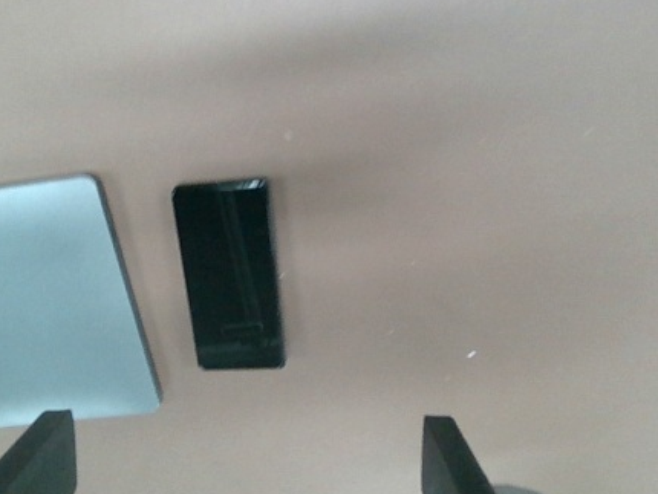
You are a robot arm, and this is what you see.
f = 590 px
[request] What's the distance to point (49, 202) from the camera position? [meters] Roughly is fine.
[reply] about 0.42 m
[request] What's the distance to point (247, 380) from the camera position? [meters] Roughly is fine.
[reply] about 0.50 m
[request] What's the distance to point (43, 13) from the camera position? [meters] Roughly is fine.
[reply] about 0.38 m
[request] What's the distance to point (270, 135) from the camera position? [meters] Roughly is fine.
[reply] about 0.42 m
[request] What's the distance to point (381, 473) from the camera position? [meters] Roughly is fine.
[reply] about 0.55 m
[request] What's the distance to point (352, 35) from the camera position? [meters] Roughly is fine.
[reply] about 0.39 m
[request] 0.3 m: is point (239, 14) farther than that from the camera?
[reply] yes
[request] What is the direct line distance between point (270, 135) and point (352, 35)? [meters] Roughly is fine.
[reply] about 0.09 m
